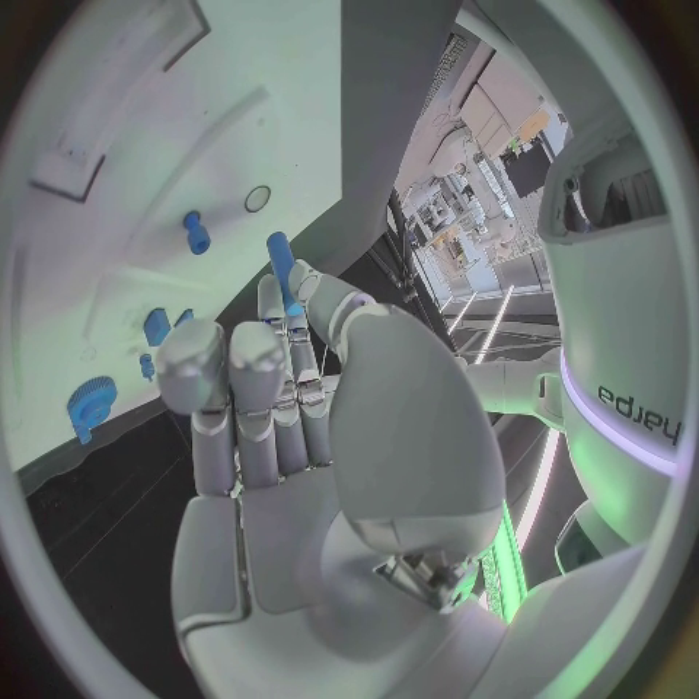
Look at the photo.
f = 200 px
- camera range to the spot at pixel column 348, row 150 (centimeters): 15
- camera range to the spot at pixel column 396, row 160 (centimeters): 23
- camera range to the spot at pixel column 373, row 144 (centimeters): 16
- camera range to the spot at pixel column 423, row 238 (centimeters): 287
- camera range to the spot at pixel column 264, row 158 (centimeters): 10
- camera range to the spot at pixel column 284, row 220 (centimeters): 18
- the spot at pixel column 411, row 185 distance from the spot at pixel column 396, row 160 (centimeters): 301
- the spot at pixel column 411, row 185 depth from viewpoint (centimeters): 247
